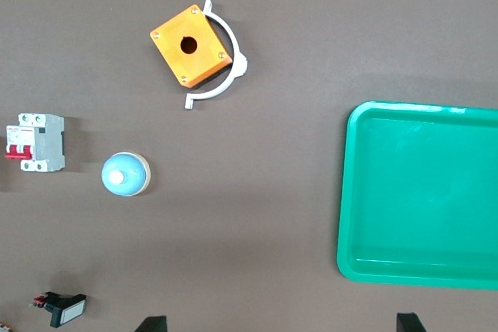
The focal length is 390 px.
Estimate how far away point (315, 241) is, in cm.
59.1
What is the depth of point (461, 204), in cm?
58.1
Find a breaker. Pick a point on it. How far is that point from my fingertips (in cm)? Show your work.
Where the fingertips would meet: pixel (282, 321), depth ≈ 16.4 cm
Breaker: pixel (35, 140), depth ≈ 50.5 cm
Forward = object depth - fingertip depth = 50.5 - 16.4 = 34.1 cm
Right of the fingertips ≈ -34.8 cm
Down from the fingertips ≈ -11.1 cm
Total distance = √(forward² + right² + down²) = √(34.1² + (-34.8)² + (-11.1)²) = 50.0 cm
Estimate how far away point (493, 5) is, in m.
0.543
